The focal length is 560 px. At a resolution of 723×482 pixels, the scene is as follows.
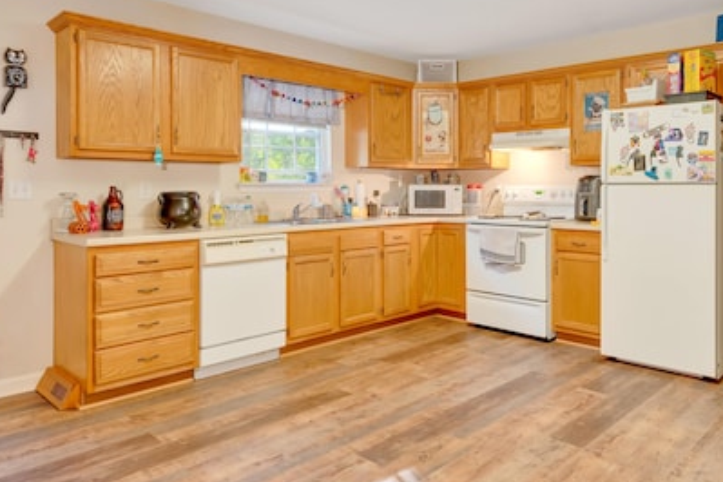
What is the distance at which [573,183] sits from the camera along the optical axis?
15.6 ft

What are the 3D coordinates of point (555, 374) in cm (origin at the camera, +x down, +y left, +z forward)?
(85, -125, 360)

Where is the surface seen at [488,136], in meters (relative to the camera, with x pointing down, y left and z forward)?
(-0.98, -1.19, 5.07)

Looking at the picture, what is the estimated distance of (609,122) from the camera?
3.63 meters

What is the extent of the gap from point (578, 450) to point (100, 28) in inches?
138

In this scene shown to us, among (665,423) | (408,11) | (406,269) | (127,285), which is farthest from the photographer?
(406,269)

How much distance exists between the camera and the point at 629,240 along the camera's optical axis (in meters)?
3.60

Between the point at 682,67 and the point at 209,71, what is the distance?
320cm

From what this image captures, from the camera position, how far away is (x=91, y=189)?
3766 mm

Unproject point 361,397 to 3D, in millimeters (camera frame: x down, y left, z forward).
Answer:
(884, -14, 3334)

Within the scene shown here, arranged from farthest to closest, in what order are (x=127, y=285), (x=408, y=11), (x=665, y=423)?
1. (x=408, y=11)
2. (x=127, y=285)
3. (x=665, y=423)

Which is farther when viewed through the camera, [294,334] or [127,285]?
[294,334]

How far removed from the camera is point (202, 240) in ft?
11.9

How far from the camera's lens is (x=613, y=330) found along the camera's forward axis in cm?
376

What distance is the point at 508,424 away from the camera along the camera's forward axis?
2.89 meters

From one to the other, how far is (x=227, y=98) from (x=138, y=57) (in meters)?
0.64

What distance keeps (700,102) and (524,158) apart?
193 centimetres

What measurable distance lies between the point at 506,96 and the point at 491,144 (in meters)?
0.45

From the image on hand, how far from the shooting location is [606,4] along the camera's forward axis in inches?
144

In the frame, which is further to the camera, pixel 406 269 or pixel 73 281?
pixel 406 269

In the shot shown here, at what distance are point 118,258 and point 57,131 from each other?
97 cm

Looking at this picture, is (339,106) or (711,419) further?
(339,106)

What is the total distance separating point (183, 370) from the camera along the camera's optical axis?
3.67 meters
